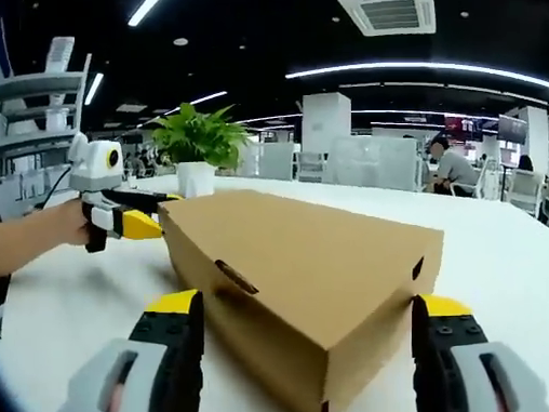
Would the box at (x=315, y=261) be farther from the viewpoint than the potted green plant at (x=193, y=142)? No.
need distance the surface at (x=417, y=262) to the box at (x=315, y=261)
Measure in mm. No need to be exact. 56 mm.
camera to the surface at (x=284, y=317) distance pls
Measure in mm. No need to be exact. 79 mm.
Tell me if the surface at (x=394, y=123) is beyond 8000 mm from the camera. No.
What is the Euclidean distance between the surface at (x=411, y=357) and the potted green plant at (x=193, y=142)? Measure in mm. No need to be exact. 753 mm.
How much further away from here is the surface at (x=411, y=357) than the surface at (x=417, y=262)? Measure in mm. No need to be exact. 26 mm.
